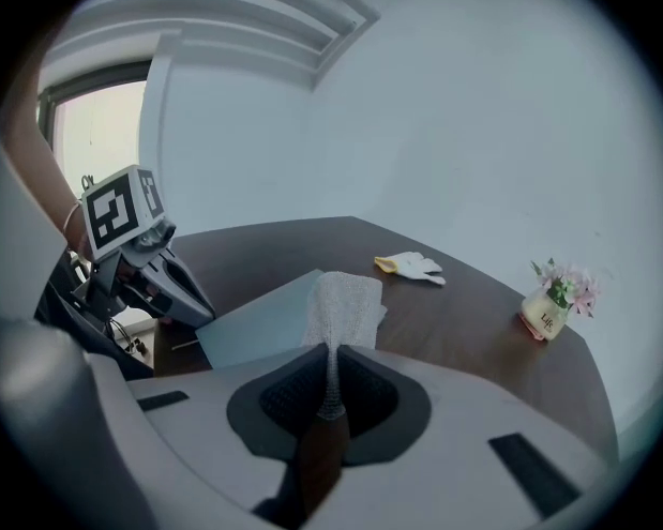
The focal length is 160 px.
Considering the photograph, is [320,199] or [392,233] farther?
[320,199]

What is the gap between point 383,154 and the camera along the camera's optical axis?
2.167 ft

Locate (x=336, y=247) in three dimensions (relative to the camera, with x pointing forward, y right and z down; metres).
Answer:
(0.462, 0.015, -0.049)

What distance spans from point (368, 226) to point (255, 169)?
80.8 cm

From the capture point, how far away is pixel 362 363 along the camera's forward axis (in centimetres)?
7.9

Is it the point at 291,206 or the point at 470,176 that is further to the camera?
the point at 291,206

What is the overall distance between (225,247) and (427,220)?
2.354ft

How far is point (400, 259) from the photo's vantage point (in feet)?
1.432

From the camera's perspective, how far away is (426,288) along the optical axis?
335 millimetres

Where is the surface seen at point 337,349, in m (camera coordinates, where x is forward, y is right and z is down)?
(0.103, 0.004, 0.057)

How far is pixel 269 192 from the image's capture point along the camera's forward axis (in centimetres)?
101.7

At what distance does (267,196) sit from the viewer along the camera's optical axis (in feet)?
3.347

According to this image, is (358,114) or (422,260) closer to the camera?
(422,260)

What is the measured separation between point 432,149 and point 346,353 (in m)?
0.767

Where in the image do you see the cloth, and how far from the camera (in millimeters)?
(345,304), 128 millimeters

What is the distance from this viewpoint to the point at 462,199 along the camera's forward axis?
1.581ft

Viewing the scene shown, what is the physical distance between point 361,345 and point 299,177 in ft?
4.033

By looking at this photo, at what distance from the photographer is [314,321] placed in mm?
129
